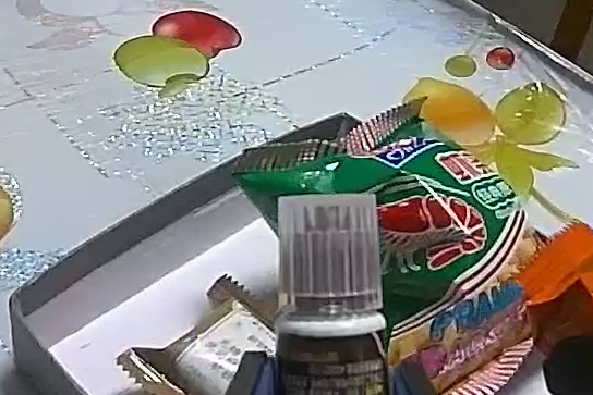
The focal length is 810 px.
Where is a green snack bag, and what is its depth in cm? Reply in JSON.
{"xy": [457, 239], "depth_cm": 28.6}
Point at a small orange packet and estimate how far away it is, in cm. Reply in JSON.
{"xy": [584, 284], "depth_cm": 20.1}
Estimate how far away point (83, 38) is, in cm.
47.2
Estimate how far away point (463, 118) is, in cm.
48.0
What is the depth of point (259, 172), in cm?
30.5
